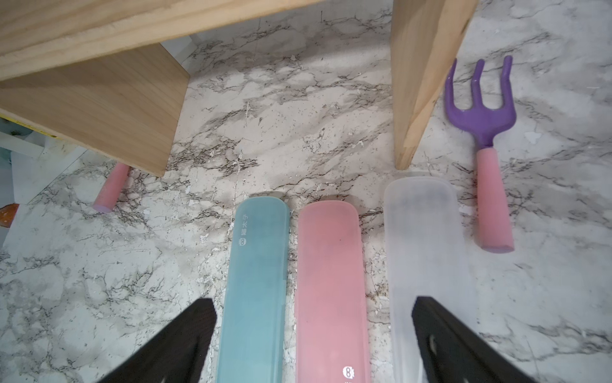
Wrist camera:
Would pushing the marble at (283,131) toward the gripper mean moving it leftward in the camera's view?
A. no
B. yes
A.
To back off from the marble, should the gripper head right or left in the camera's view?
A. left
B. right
B.
